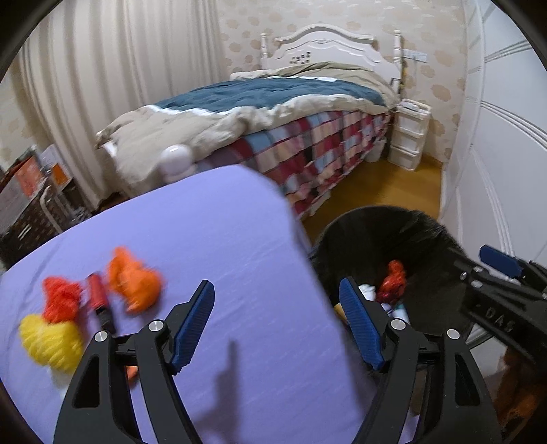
the surface at (170, 182) depth (from camera): 319 millimetres
estimated 3D distance, the surface at (427, 210) to the surface at (137, 188): 1505 millimetres
camera-to-surface at (419, 152) distance: 1382 millimetres
d_depth(the surface at (427, 210), the surface at (137, 188)): 750 millimetres
the surface at (204, 123) distance from viewpoint: 380 millimetres
farther from lens, the surface at (260, 61) or the surface at (443, 145): The surface at (260, 61)
estimated 3D distance, the surface at (443, 145) to the surface at (260, 61): 2230 millimetres
